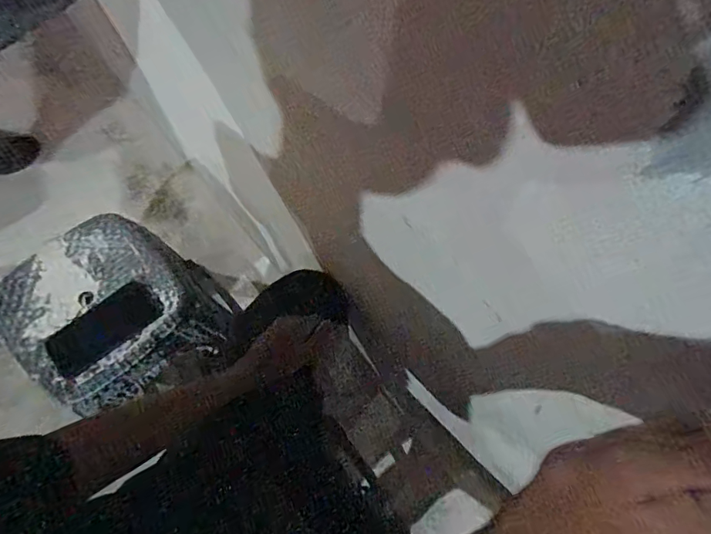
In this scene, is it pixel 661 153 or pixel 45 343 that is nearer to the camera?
pixel 661 153

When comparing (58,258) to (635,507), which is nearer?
(635,507)

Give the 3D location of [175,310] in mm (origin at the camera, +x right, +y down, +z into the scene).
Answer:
(-298, 72, 734)

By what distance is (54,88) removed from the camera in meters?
1.28

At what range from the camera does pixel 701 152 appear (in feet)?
0.51

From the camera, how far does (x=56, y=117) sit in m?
1.32

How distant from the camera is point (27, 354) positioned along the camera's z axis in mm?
695

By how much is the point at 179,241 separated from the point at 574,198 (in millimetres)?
1210

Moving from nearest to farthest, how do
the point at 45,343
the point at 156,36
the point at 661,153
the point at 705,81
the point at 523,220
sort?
the point at 705,81, the point at 661,153, the point at 523,220, the point at 45,343, the point at 156,36

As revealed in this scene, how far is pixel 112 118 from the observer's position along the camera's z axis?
135.0 cm

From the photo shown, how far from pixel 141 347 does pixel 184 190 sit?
2.544 ft

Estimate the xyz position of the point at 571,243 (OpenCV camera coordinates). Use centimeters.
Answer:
(11.7, -1.3, 24.0)

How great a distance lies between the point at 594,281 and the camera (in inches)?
9.63

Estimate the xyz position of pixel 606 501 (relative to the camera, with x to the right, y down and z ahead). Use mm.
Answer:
(106, 99, 187)

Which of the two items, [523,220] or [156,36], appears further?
[156,36]

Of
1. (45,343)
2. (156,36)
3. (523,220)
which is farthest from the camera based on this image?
(156,36)

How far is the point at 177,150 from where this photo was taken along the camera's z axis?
135.3 cm

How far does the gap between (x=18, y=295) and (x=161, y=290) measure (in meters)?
0.23

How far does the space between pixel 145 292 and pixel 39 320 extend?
0.538 ft

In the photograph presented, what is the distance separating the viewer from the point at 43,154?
1.32 meters

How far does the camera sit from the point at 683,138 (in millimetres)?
156

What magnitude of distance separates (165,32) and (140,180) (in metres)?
0.45

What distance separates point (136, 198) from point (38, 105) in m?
0.38
